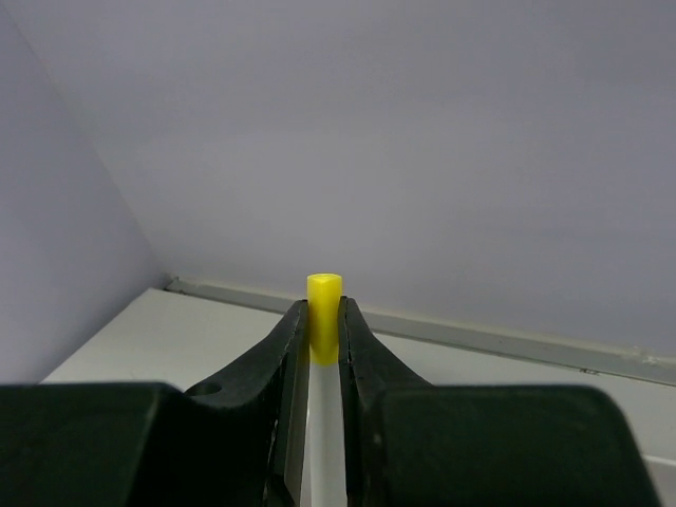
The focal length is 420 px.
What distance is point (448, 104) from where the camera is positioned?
0.30 m

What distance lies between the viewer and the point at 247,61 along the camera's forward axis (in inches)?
14.17

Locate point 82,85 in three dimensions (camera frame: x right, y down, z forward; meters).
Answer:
(-0.298, -0.199, 0.478)

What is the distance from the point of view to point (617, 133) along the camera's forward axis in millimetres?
265

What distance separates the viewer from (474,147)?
0.31 m

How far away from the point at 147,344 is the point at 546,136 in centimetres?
48.2

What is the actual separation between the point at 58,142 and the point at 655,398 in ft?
2.21

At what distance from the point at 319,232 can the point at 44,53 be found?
14.97 inches

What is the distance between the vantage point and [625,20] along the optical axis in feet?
0.76

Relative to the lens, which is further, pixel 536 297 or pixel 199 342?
pixel 199 342

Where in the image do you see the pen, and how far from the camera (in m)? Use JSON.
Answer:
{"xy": [323, 290], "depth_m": 0.139}

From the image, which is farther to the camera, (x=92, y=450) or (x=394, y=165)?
(x=394, y=165)

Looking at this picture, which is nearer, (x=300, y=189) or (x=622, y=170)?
(x=622, y=170)

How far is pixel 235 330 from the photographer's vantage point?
49.4cm

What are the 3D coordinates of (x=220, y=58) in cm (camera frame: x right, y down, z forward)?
(-10.7, -17.7, 37.1)

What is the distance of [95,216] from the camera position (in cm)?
56.7

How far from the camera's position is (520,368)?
1.180 feet

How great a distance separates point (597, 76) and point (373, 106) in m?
0.15
